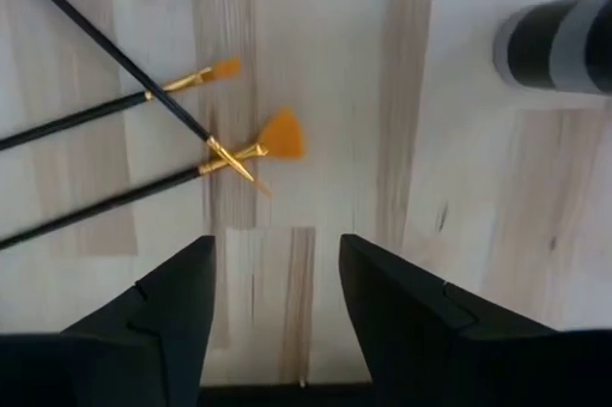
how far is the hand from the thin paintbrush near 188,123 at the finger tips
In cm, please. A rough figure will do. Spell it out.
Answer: nine centimetres
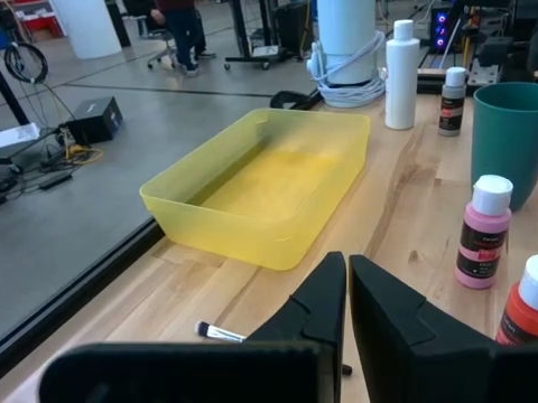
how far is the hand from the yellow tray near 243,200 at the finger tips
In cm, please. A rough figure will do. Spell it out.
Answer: thirty-seven centimetres
